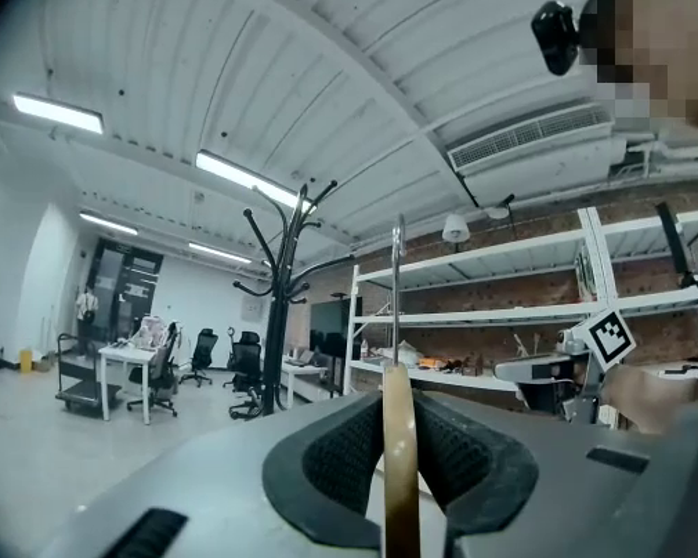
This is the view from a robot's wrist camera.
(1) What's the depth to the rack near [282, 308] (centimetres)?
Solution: It's about 58.9cm away.
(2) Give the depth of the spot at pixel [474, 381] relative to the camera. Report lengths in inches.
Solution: The camera is 40.6in from the spot at pixel [474, 381].
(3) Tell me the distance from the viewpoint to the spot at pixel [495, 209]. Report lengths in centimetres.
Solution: Its depth is about 124.9cm.
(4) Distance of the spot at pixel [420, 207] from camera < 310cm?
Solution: Yes.
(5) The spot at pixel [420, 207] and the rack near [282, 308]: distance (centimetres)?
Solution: Looks like 238.3cm.
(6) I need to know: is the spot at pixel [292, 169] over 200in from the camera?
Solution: No.
